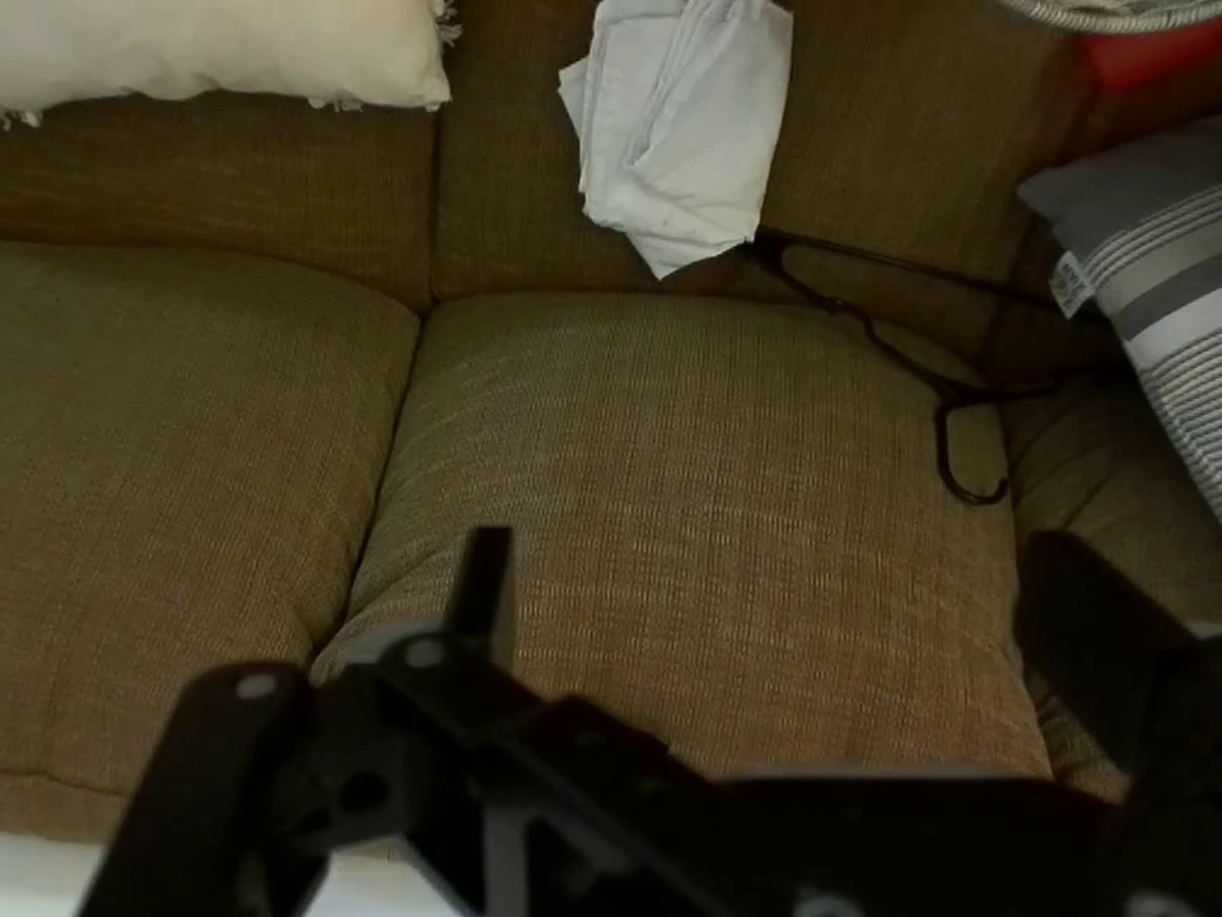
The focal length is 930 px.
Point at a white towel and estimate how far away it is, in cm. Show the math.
Location: (672, 93)
Endpoints: (579, 139), (777, 139)
Apparent span = 777 − 579 = 198 px
Physical span ≈ 15.6 cm
Distance = focal length × physical span ÷ apparent span = 930 × 15.6 ÷ 198 = 73.3 cm
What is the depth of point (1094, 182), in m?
0.73
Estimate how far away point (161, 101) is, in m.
0.79
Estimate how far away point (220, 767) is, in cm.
9.3
